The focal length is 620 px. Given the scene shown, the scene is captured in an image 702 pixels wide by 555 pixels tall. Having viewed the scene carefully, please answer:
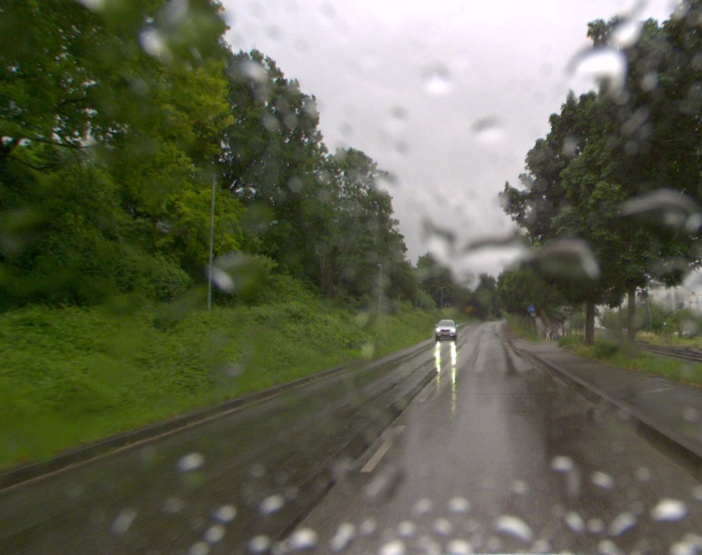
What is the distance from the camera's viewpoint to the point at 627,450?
6771 mm

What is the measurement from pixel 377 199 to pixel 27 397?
48.0 meters

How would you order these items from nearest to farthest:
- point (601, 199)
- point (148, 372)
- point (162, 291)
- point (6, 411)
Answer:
1. point (6, 411)
2. point (148, 372)
3. point (601, 199)
4. point (162, 291)

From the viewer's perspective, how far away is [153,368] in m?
13.3

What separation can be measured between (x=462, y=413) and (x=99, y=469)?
219 inches

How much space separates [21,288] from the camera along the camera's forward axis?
19.2 metres

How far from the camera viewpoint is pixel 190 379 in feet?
44.7

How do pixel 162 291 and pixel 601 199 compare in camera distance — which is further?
pixel 162 291

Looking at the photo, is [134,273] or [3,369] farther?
[134,273]

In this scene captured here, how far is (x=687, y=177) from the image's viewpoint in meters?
10.6

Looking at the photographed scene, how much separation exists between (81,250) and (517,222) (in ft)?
66.0

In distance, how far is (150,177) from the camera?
1803 centimetres

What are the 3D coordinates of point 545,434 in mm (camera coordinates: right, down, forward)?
(2677, 2122, 7994)

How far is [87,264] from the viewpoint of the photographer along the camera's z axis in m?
21.6

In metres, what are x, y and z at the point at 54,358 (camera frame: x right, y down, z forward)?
(-4.89, 1.41, 11.84)

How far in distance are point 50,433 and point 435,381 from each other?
390 inches

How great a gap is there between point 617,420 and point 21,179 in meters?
22.4

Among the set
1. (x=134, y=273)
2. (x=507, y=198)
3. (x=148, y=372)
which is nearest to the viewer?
(x=148, y=372)

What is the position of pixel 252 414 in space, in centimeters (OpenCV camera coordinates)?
(-161, 241, 1138)

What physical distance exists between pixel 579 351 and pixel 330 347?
1073cm

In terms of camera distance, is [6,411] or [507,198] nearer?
[6,411]

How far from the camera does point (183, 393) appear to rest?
42.2 feet

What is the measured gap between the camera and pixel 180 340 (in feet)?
49.3
